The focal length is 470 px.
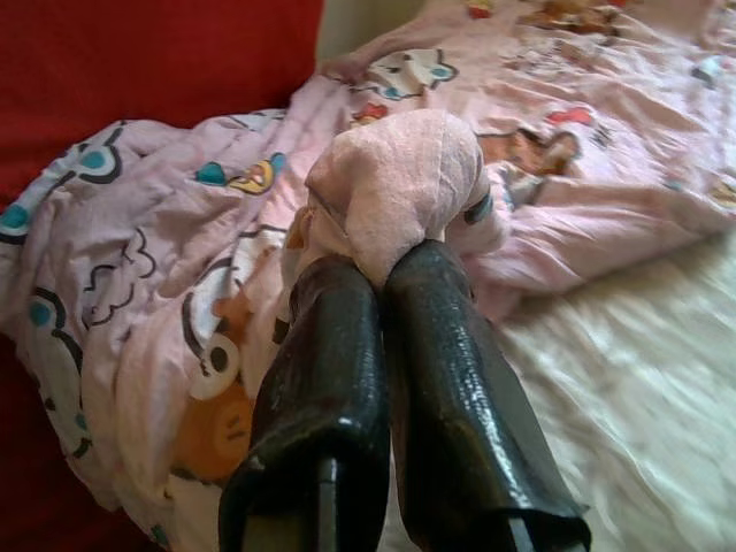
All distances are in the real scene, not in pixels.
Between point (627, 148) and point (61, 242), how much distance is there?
666 millimetres

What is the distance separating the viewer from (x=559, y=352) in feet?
1.329

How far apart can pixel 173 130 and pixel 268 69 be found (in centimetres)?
21.9

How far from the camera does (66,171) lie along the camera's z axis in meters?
0.501

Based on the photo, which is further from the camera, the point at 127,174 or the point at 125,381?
the point at 127,174

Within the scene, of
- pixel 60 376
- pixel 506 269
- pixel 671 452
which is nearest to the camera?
pixel 671 452

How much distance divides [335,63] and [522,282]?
25.52 inches

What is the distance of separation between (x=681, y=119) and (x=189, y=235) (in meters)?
0.634

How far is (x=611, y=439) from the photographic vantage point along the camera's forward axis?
0.348 m

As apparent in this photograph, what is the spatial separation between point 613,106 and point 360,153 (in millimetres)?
695

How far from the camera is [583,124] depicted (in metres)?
0.605

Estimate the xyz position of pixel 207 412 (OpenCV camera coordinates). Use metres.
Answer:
(-0.126, 0.113, 0.368)

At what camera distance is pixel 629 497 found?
1.049ft

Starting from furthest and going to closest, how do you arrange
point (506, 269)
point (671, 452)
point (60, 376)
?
point (60, 376) > point (506, 269) > point (671, 452)

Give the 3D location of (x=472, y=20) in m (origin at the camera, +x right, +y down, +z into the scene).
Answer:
(0.220, -0.514, 0.926)

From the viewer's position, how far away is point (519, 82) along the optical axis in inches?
28.66

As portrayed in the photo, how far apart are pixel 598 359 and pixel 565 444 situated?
0.293 feet

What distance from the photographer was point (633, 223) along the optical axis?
1.450 ft

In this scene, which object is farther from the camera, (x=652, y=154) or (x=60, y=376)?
(x=652, y=154)

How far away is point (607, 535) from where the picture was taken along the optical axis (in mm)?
308

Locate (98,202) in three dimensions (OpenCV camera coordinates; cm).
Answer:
(-28.6, -7.4, 49.1)

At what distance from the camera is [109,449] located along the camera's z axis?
0.454 meters

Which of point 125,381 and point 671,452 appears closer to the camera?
point 671,452
